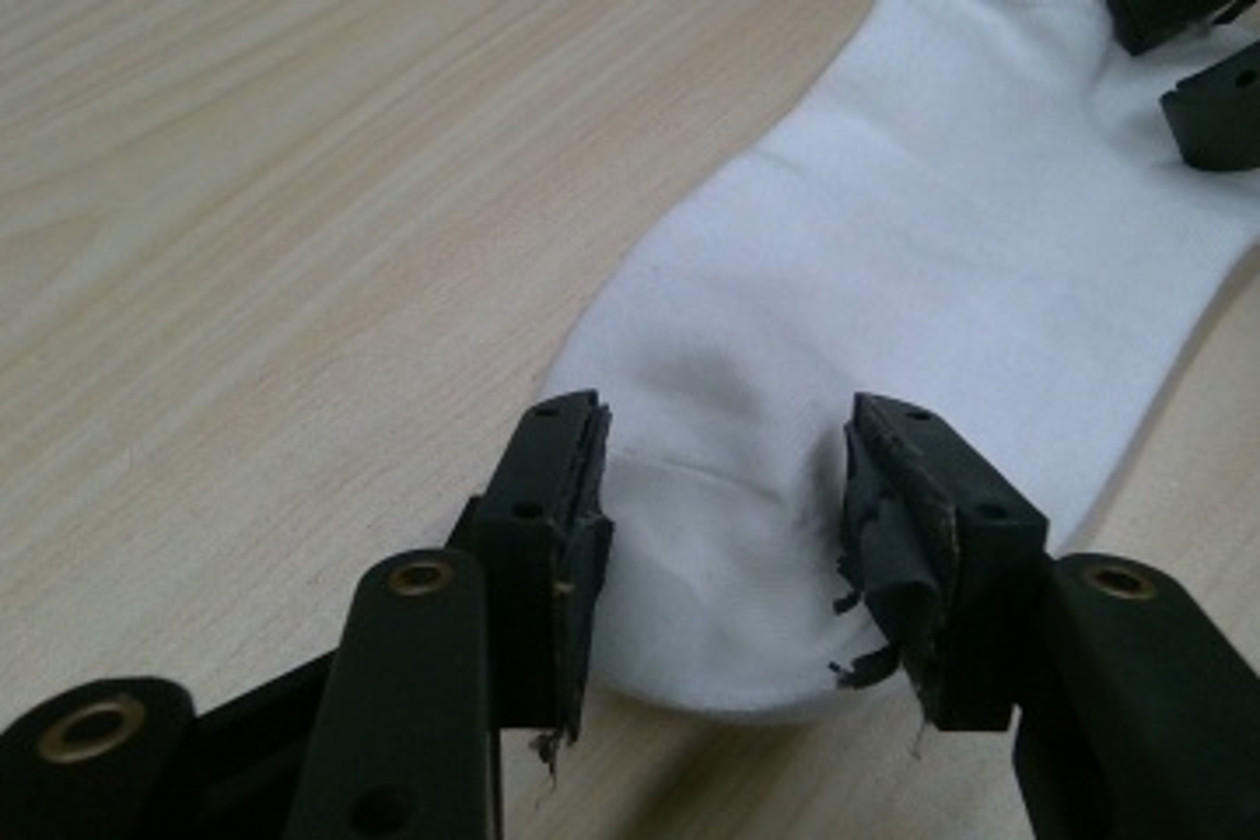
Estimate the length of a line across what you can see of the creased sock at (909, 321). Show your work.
Physical size ~ 8.2 cm
Endpoints: (723, 172), (1107, 481)
Size in pixels = sqrt((1107 - 723)**2 + (481 - 172)**2) = 493 px
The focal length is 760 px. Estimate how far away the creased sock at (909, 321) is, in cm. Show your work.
Distance = focal length * physical size / size in pixels = 760 * 8.2 / 493 = 12.6 cm
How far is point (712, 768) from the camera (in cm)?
10.3
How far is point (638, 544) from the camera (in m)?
0.096
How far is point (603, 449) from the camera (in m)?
0.098
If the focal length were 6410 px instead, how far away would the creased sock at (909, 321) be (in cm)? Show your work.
Distance = focal length * physical size / size in pixels = 6410 * 8.2 / 493 = 106.6 cm
